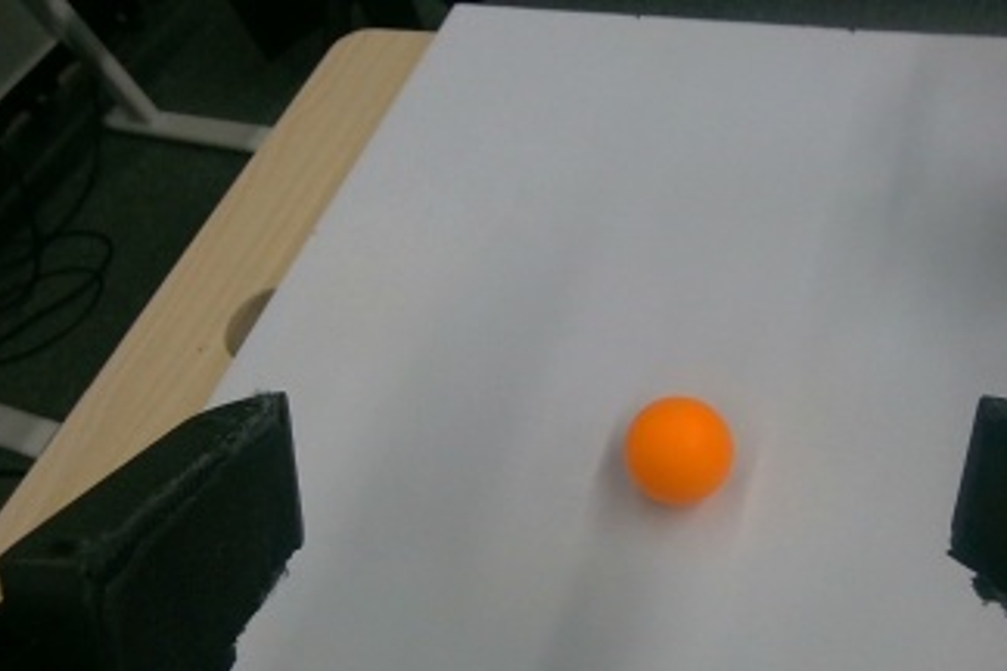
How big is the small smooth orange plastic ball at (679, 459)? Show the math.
Physical span ≈ 3.8 cm
Edges: (679, 399), (679, 504)
Span in pixels = 504 − 399 = 105 px
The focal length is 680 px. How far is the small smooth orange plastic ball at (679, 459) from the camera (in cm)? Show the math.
Depth = focal length × physical span ÷ span in pixels = 680 × 3.8 ÷ 105 = 24.6 cm
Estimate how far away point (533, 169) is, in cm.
36.5
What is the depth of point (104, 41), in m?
1.725
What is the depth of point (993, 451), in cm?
7.9
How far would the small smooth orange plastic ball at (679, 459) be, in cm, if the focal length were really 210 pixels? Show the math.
Depth = focal length × physical span ÷ span in pixels = 210 × 3.8 ÷ 105 = 7.6 cm
